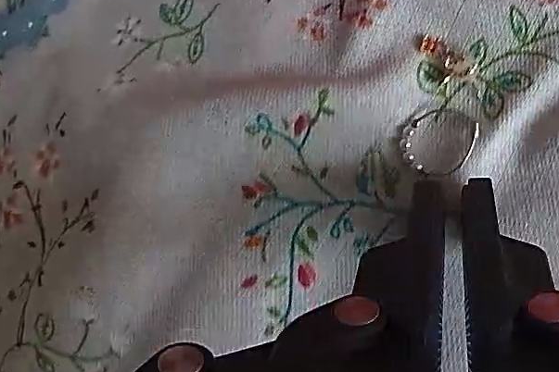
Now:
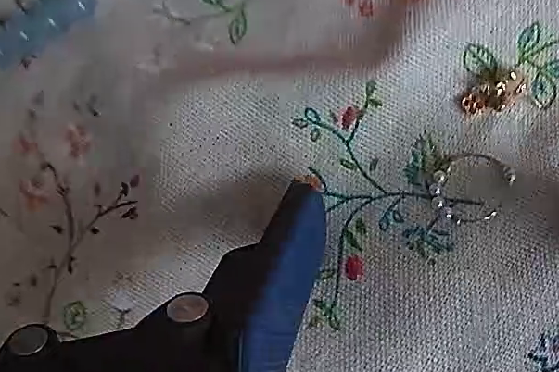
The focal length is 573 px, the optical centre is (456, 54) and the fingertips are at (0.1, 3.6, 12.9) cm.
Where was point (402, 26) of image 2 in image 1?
[351, 47]
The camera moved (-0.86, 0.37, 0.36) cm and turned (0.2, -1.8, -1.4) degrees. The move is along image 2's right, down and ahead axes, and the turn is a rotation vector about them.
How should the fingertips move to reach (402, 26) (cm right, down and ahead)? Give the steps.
In image 1: (351, 47)
Lens distortion: small
Corrected for the turn = (351, 47) rotated by (-0.2, 1.8, 1.4) degrees = (370, 47)
Disparity in x = 370 - 402 = -32 px
Pixels from centre = 370 - 456 = -86 px
Depth = (focal length * move right - pixels from centre * move ahead) / disparity = (573 * (-0.86) - (-86) * 0.36) / (-32) = (-492.78 - (-30.96)) / (-32) = -461.82 / (-32) = 14.4 cm
Right of the camera = (x - centre x) * depth / focal length = (402 - 456) * 14.4 / 573 = -1.4 cm
Down from the camera = (y - centre y) * depth / focal length = (26 - 54) * 14.4 / 573 = -0.7 cm
From the fingertips = (right, down, depth) - fingertips = (-1.4, -0.7, 14.4) - (0.1, 3.6, 12.9) = (-1.5, -4.3, 1.5) cm
Between the fingers? no
